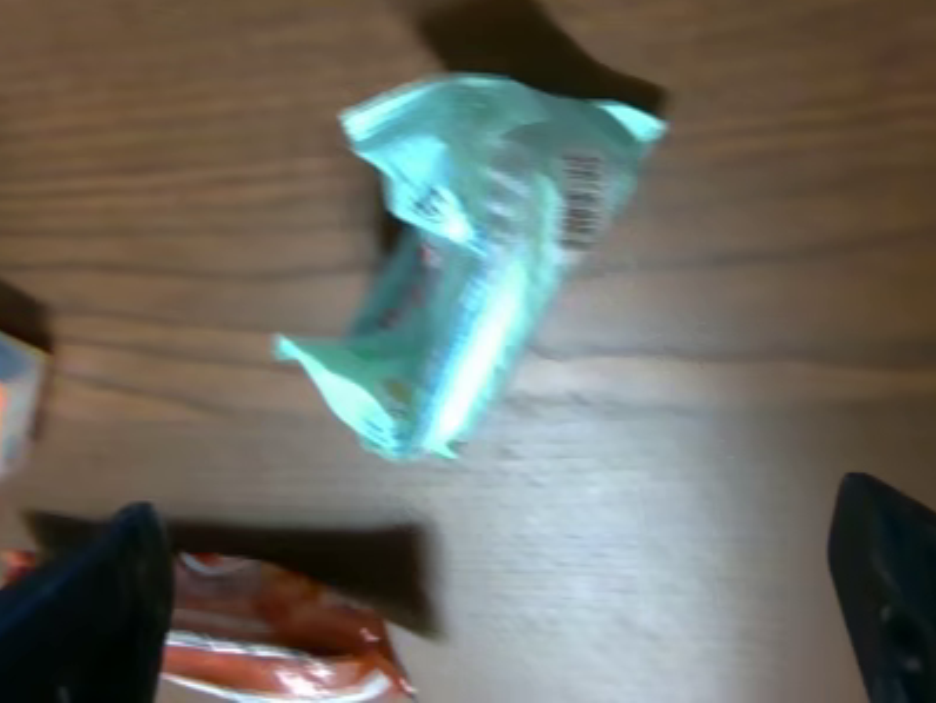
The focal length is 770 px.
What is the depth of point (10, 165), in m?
0.257
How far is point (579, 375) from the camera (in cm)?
23.7
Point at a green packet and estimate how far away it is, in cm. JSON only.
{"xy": [504, 161], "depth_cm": 17.8}
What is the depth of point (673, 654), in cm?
26.6
